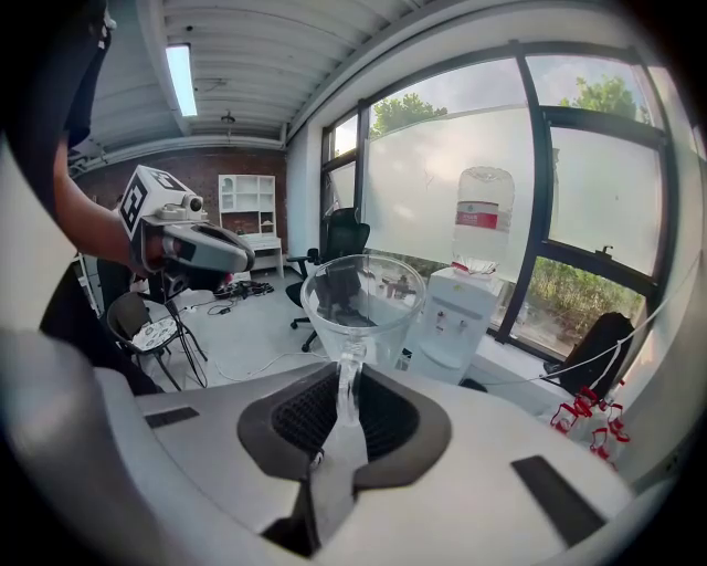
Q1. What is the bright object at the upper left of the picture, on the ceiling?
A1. It is a rectangular ceiling light.

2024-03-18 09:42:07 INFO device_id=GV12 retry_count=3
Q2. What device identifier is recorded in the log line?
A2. GV12

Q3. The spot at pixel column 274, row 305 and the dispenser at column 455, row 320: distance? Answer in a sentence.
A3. The 3D distance between the spot at pixel column 274, row 305 and the dispenser at column 455, row 320 comes to 2.02 m.

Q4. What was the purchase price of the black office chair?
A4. The photo cannot tell.

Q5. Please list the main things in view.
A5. Clear funnel-shaped vessel, water dispenser, chairs, white shelves, windows, backpack-like black item, bottles with red parts, a person's arm, ceiling light.

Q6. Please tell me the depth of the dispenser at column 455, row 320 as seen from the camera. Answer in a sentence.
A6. The dispenser at column 455, row 320 sits 0.70 m from the camera.

